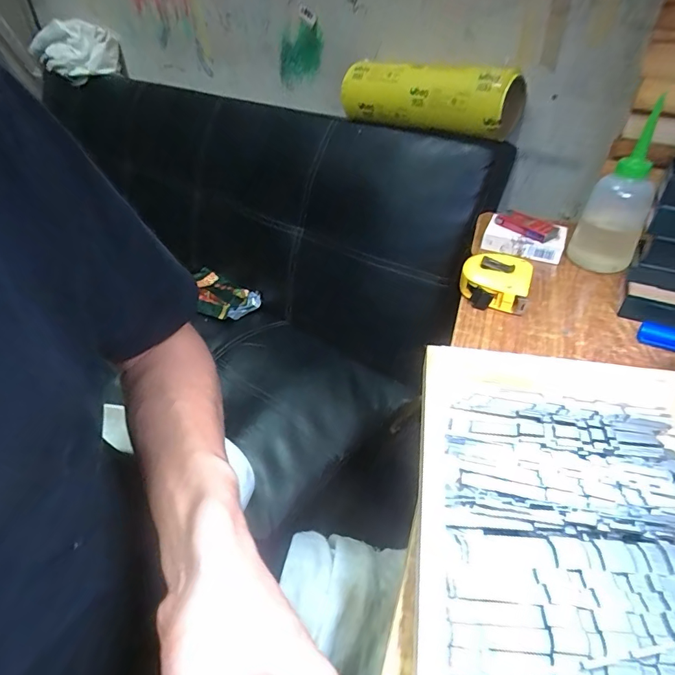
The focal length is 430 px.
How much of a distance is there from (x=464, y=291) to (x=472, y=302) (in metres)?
0.01

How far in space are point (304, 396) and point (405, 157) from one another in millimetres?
495

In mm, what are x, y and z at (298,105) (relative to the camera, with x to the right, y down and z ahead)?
(-97, -572, 1064)

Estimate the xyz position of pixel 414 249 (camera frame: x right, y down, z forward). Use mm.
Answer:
(146, -167, 819)

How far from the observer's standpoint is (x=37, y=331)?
0.751 feet

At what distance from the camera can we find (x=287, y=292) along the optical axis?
115.7cm

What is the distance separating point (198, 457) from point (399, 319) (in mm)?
739

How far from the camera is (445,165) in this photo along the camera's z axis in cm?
75.5

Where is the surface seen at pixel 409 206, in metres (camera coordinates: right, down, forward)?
(0.138, -0.251, 0.826)

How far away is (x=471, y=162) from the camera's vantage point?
70.8 centimetres

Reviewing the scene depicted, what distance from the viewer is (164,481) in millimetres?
273

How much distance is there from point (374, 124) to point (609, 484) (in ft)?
2.60

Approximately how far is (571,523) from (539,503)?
0.02 m

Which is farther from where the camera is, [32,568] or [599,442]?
[599,442]

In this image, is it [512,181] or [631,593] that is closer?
[631,593]

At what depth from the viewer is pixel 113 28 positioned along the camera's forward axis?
148.4 cm

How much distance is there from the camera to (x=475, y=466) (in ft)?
0.95

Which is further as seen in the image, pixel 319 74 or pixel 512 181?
pixel 319 74

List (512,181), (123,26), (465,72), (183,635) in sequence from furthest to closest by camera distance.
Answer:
1. (123,26)
2. (512,181)
3. (465,72)
4. (183,635)

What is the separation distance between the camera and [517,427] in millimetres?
314

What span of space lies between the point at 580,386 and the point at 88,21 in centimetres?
199.9

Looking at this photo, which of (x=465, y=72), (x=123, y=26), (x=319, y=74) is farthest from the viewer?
(x=123, y=26)

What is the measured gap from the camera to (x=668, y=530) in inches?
9.55
